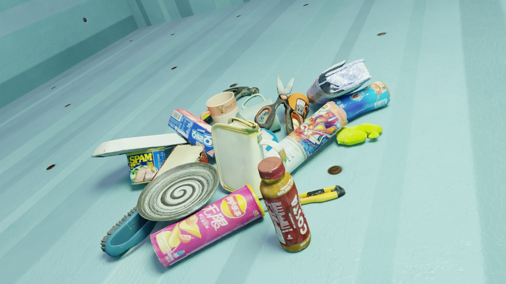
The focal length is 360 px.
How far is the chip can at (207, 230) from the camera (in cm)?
69.6
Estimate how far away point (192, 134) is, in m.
0.95
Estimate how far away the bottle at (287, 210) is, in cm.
59.9
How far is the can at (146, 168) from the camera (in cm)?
94.2
